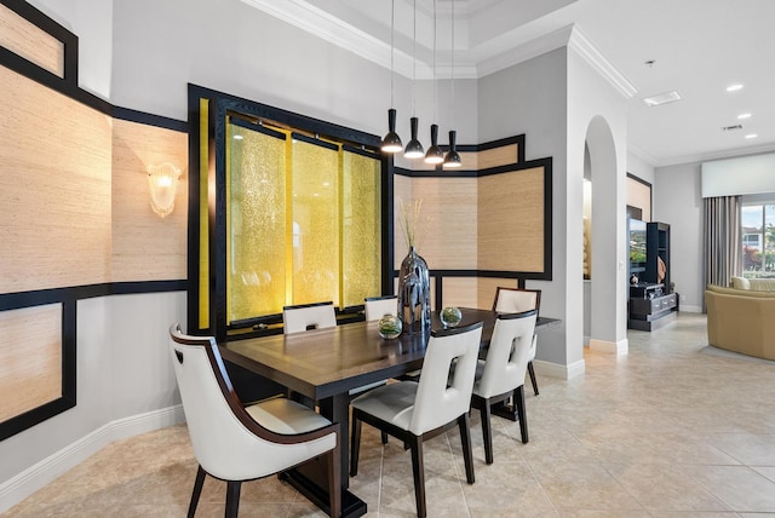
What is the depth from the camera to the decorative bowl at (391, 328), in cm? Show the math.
Edge pixels: (390, 314), (390, 339)
Real size parallel to the image plane ≈ 15.8 cm
Apparent size = 339 − 314 = 25 px
Focal length ≈ 400 px
Depth = focal length × real size / apparent size = 400 × 15.8 / 25 = 252.8 cm
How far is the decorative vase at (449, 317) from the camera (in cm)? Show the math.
Edge pixels: (439, 316), (462, 316)
Real size parallel to the image plane ≈ 16.4 cm
Apparent size = 462 − 439 = 23 px
Depth = focal length × real size / apparent size = 400 × 16.4 / 23 = 285.2 cm
